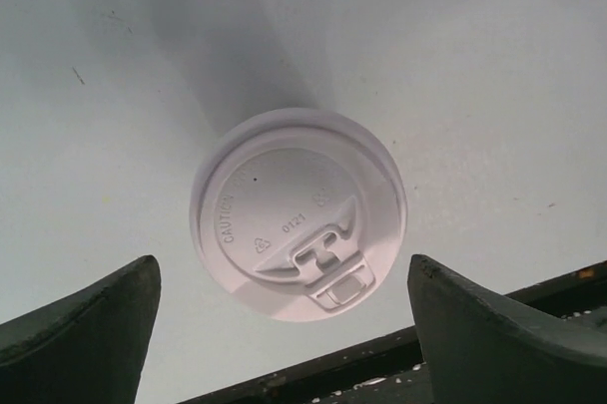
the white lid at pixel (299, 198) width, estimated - 8.5 cm
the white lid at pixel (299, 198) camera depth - 16.5 cm
